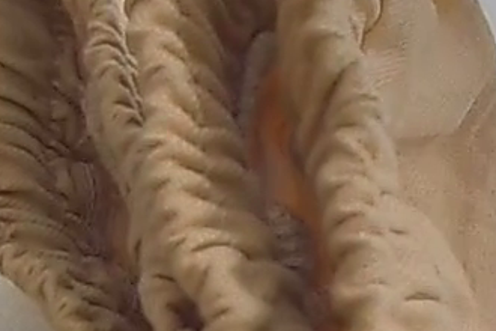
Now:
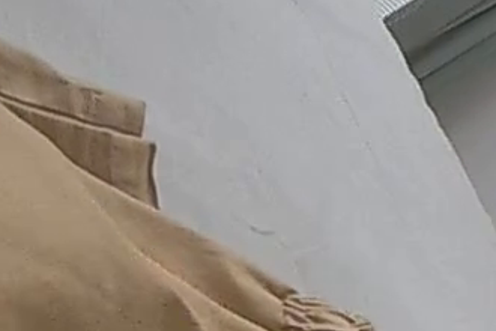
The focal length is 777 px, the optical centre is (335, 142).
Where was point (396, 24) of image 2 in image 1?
out of view
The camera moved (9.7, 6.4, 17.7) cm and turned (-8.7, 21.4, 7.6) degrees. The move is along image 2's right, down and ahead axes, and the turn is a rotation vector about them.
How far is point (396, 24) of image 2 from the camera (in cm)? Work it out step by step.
Match in image 1: out of view, so can't triangulate
Estimated depth: about 197.9 cm
